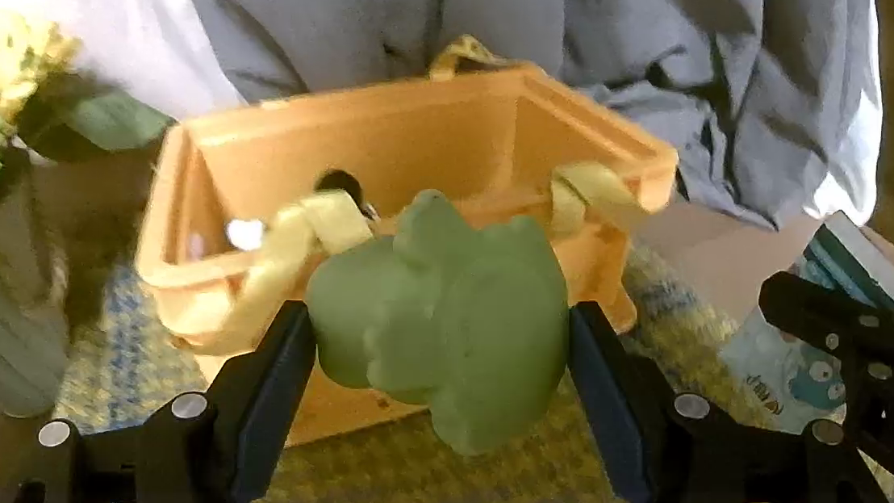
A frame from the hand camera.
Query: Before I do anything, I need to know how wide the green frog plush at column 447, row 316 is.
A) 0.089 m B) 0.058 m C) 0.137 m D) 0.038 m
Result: B) 0.058 m
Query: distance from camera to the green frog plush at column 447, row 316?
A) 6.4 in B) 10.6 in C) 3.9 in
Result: C) 3.9 in
